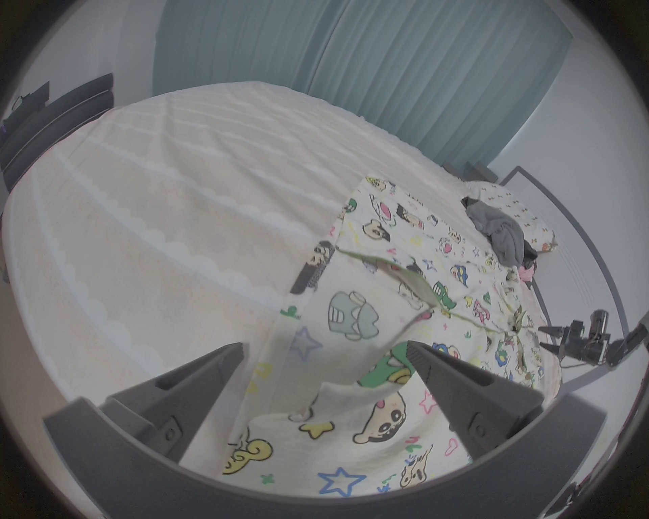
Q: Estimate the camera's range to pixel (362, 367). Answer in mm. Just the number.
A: 114
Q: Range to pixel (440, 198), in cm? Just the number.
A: 46.8
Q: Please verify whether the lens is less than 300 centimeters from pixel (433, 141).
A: Yes.
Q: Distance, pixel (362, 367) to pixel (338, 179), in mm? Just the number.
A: 261
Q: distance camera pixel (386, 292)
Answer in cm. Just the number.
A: 16.2
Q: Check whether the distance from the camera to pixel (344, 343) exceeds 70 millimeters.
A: Yes.
